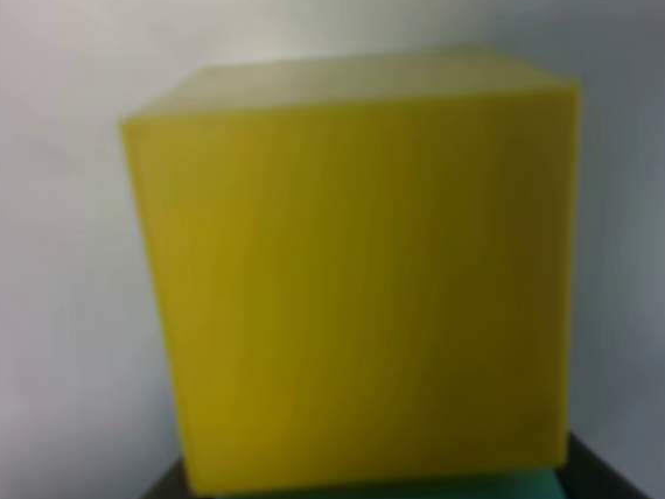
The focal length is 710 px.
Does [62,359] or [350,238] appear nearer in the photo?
[350,238]

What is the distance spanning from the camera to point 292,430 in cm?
8.1

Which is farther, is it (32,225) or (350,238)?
(32,225)

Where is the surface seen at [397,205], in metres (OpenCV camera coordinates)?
(0.007, -0.004, 0.073)

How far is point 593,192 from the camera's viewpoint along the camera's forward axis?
0.122 metres

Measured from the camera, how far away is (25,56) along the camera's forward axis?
111 millimetres

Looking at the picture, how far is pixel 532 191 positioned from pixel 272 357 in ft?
0.108

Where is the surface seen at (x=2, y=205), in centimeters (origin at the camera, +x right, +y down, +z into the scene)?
(-5.3, -0.7, 11.7)

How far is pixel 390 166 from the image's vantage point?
71 millimetres

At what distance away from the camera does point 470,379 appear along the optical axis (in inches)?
3.17

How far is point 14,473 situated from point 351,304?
0.315 ft

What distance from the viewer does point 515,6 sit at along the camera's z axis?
11.1 cm

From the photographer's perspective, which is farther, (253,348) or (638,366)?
(638,366)

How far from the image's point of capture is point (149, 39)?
11.1 cm

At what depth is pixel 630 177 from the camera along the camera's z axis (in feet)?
0.396

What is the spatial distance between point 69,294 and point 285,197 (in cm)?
6.7

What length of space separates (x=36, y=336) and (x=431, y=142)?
0.285 feet

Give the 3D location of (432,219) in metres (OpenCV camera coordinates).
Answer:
(0.010, -0.003, 0.073)

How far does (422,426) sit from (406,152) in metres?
0.032

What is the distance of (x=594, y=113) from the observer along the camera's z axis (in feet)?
0.385
